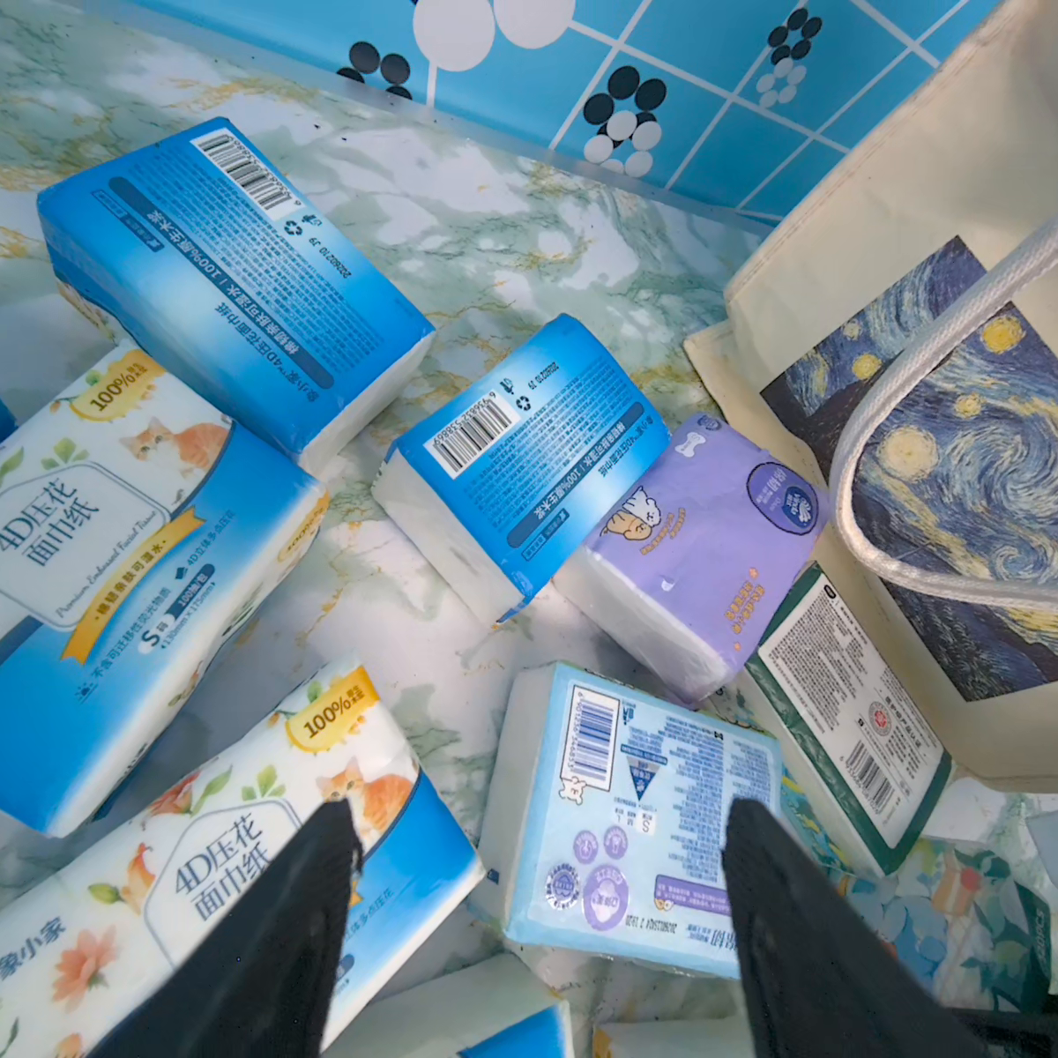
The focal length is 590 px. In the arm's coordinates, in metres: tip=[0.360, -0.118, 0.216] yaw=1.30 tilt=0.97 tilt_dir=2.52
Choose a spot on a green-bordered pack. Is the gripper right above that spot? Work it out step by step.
Green-bordered pack: at (838, 715)
Where the gripper would land: (324, 799)
Offset right in the image ~ 0.264 m
Offset up in the image ~ 0.037 m
Image right, in the arm's axes = (cos(yaw), sin(yaw)) = (cos(1.30), sin(1.30)) = (0.267, 0.964)
Image up, in the arm's axes = (-sin(yaw), cos(yaw)) = (-0.964, 0.267)
Move = offset right * image right + offset up * image up = 0.264 * (0.267, 0.964) + 0.037 * (-0.964, 0.267) = (0.035, 0.264) m
New position = tip + move = (0.360, -0.118) + (0.035, 0.264) = (0.395, 0.146) m
Distance to move = sqrt(0.035**2 + 0.264**2) = 0.266 m
Lined up (within 0.02 m)? 0.266 >= 0.02, so no
